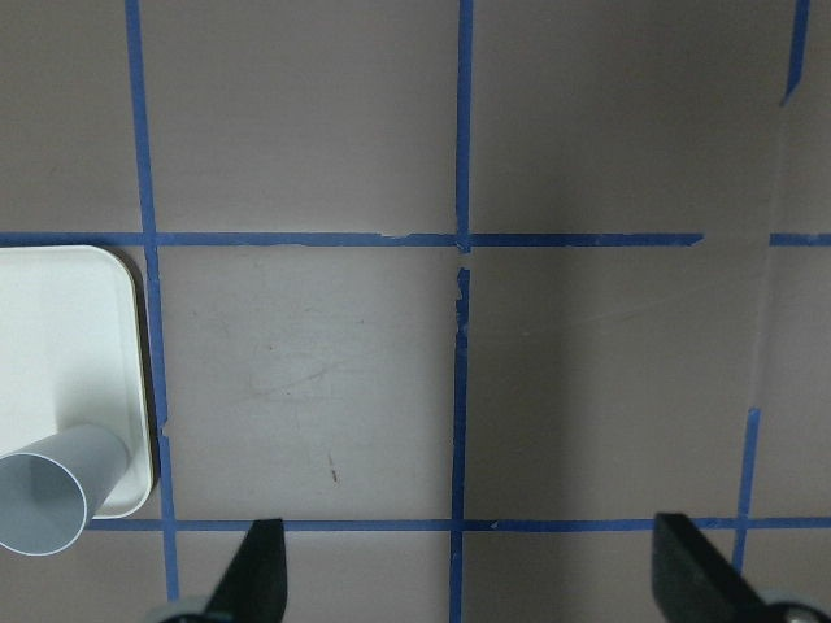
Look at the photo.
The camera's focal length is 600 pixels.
To center on the cup, the arm must translate left.
Depth-wise, along the approach, the cup lies in front of the fingers by 28.7 centimetres.
